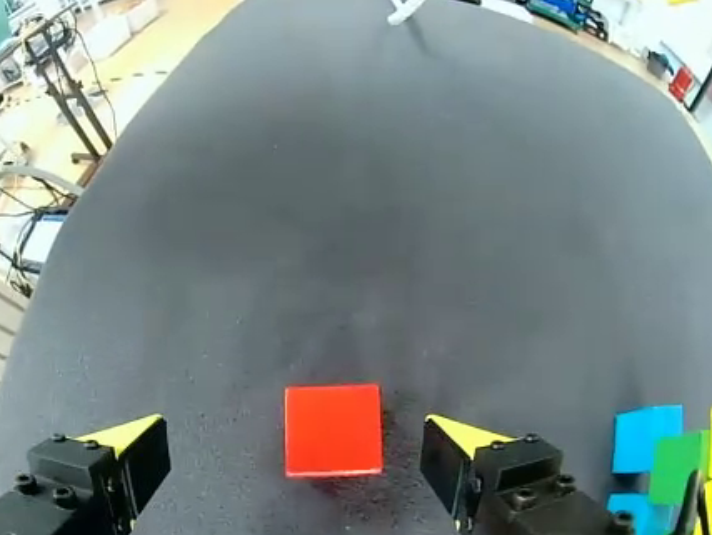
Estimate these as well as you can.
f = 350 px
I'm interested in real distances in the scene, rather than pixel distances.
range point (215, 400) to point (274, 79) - 8.8in
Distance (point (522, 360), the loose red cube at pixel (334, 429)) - 3.7in
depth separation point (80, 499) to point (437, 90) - 7.6in
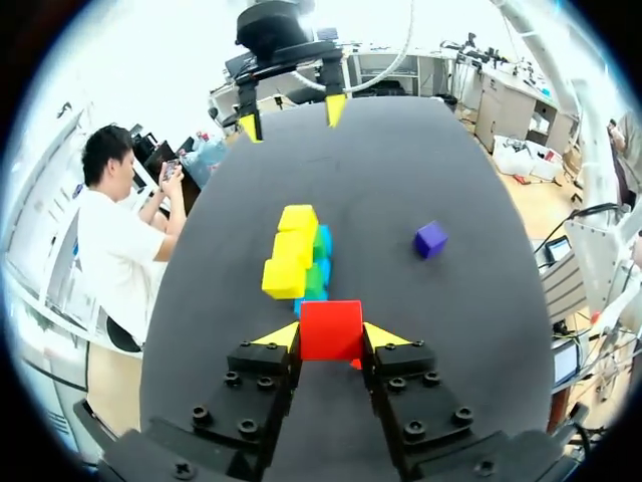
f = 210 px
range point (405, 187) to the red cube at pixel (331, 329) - 11.9in
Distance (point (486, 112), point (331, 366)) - 88.3in
